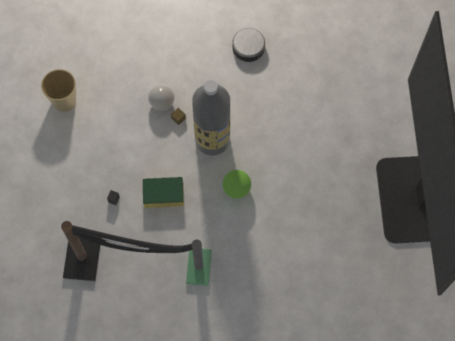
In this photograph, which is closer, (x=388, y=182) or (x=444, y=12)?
(x=388, y=182)

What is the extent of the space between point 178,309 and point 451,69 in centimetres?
93.5

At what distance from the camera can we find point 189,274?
230.2 cm

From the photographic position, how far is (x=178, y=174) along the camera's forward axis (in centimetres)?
240.6

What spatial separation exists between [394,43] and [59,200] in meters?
0.952

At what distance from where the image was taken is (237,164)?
241.5cm

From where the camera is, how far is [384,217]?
92.84 inches

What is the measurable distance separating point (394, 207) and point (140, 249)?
63.2 cm

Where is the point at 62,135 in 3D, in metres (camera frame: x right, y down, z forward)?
(-0.414, -0.088, 2.441)

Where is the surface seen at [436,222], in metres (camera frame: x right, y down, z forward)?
(0.462, 0.114, 2.151)

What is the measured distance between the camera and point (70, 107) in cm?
244.9

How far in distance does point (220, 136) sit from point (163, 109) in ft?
0.642

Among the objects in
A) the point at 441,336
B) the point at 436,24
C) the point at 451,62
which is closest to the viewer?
the point at 436,24

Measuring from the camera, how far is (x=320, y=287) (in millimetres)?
2307

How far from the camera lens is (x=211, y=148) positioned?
7.810 feet

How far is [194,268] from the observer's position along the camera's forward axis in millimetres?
2306

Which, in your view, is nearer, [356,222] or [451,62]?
[356,222]
